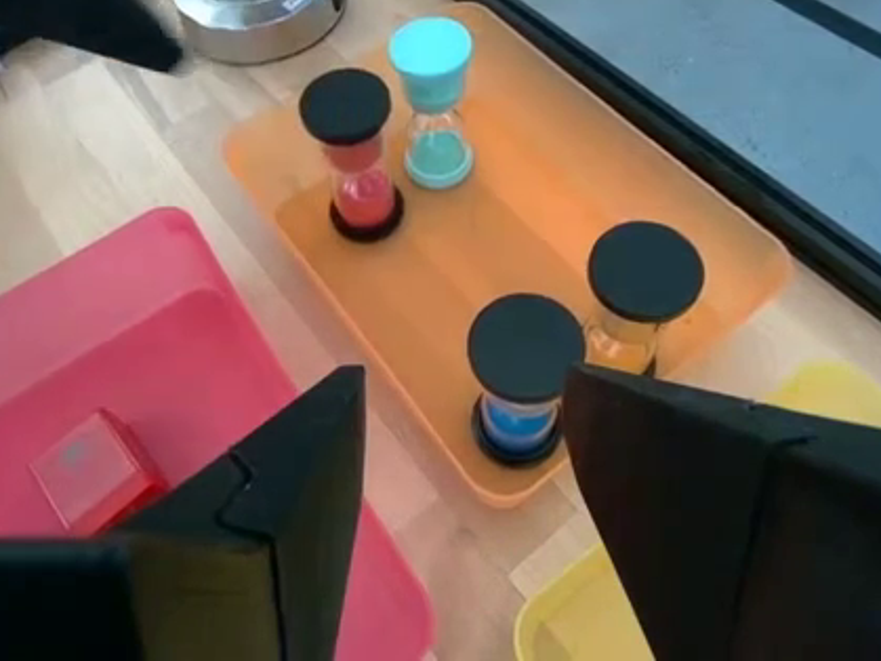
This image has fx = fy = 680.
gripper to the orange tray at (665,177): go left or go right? right
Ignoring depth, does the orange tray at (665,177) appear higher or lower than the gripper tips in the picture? higher
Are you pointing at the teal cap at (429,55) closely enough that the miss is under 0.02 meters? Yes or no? no
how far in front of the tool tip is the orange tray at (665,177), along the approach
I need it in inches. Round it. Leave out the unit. 13
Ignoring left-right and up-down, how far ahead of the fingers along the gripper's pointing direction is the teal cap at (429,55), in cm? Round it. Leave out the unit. 28
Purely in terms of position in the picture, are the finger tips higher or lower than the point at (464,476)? higher
